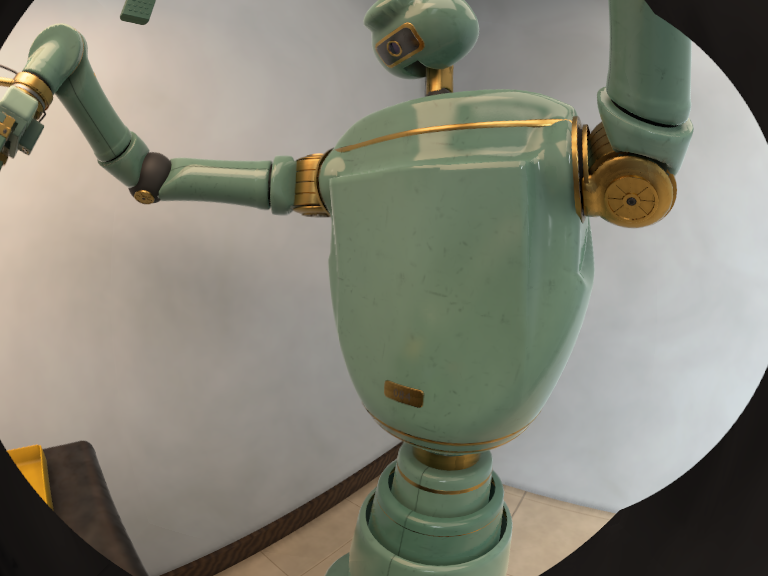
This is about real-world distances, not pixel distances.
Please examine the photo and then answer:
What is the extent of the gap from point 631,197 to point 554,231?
9.2 centimetres

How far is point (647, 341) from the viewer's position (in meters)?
0.994

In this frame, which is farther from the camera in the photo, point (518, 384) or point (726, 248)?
point (726, 248)

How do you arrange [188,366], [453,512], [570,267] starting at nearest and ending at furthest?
[570,267] < [453,512] < [188,366]

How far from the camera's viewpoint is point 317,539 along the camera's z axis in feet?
3.370

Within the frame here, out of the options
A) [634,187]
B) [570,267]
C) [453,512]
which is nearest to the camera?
[634,187]

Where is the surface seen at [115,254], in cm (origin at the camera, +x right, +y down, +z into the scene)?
(-57.9, -7.2, 59.3)

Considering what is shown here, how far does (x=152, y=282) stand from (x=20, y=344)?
0.350 meters

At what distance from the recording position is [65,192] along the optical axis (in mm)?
479

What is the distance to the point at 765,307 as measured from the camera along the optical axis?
2.248 ft

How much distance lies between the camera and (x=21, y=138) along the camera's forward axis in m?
0.215

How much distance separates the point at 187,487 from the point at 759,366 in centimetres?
191.3

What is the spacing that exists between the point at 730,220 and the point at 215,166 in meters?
1.502

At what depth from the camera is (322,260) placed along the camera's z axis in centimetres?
109.7

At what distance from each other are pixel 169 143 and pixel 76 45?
44.6 centimetres

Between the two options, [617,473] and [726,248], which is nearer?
[726,248]

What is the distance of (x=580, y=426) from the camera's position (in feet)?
3.798

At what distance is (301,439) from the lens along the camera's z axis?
3.576 feet

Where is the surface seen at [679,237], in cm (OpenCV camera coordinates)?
(102.9, -17.6, 89.7)

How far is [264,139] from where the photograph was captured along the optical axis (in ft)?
2.830

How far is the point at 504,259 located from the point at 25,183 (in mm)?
851

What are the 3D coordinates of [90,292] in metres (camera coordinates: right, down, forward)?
(-0.620, 0.010, 0.552)

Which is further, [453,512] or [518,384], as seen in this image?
[453,512]
